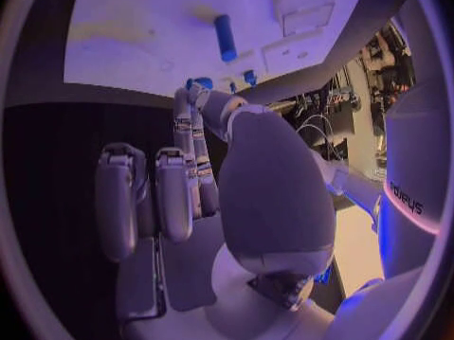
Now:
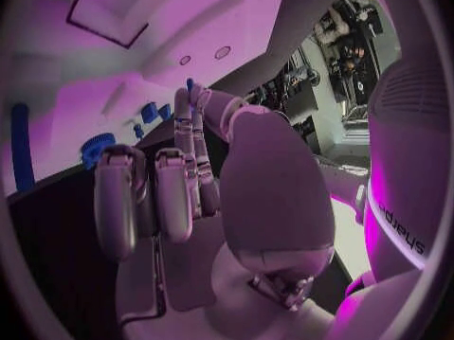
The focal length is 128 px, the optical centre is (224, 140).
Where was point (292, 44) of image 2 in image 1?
[341, 62]
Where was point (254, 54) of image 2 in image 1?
[315, 62]
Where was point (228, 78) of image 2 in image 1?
[293, 74]
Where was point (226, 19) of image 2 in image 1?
[311, 38]
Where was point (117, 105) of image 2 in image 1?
[237, 60]
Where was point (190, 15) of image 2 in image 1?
[300, 32]
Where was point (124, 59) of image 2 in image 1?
[265, 37]
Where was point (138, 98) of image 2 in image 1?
[250, 62]
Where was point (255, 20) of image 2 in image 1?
[323, 42]
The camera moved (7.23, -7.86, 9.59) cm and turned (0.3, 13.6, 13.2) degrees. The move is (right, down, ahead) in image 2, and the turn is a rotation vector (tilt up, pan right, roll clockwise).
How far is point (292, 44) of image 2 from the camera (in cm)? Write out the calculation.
Match in image 1: (341, 62)
Lens distortion: too large to triangulate
Depth ≈ 26.4 cm
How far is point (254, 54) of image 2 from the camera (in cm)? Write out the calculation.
Match in image 1: (315, 62)
Lens distortion: too large to triangulate
Depth ≈ 21.7 cm
